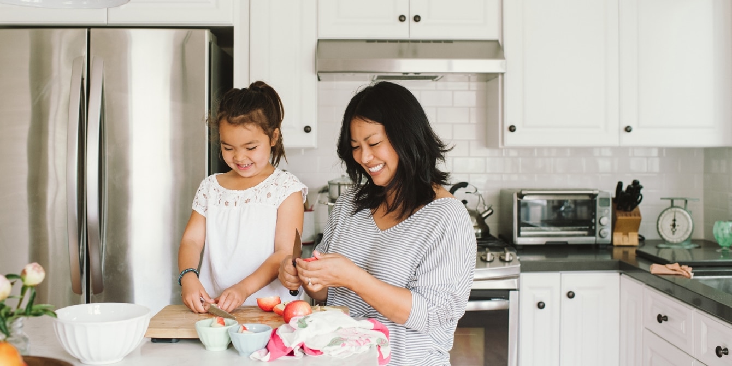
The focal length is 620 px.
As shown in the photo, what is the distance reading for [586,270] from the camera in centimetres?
264

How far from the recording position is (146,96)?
253 centimetres

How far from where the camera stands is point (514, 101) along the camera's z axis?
114 inches

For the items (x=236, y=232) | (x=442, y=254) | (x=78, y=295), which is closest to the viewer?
(x=442, y=254)

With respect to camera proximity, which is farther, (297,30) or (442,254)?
(297,30)

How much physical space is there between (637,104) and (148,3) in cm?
226

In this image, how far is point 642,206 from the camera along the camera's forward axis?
10.7ft

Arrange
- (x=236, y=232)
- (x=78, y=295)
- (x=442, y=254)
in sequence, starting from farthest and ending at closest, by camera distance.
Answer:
(x=78, y=295)
(x=236, y=232)
(x=442, y=254)

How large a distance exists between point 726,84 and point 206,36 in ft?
7.73

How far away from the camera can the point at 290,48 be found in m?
2.83

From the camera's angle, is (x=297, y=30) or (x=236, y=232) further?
(x=297, y=30)

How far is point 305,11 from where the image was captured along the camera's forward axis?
283cm

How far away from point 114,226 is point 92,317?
1.44 m

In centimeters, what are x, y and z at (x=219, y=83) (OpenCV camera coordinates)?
(-65, -44, 277)

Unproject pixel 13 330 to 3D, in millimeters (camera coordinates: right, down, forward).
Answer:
(-540, 226, 953)

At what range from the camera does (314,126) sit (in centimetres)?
283

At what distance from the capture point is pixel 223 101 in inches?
71.0

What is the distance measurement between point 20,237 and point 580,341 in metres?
2.38

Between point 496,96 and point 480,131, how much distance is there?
280mm

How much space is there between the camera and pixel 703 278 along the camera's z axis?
2426 millimetres

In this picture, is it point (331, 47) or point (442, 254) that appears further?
point (331, 47)

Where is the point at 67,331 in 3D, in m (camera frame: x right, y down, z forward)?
(-0.52, 0.26, 1.08)

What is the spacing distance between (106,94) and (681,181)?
9.29 feet
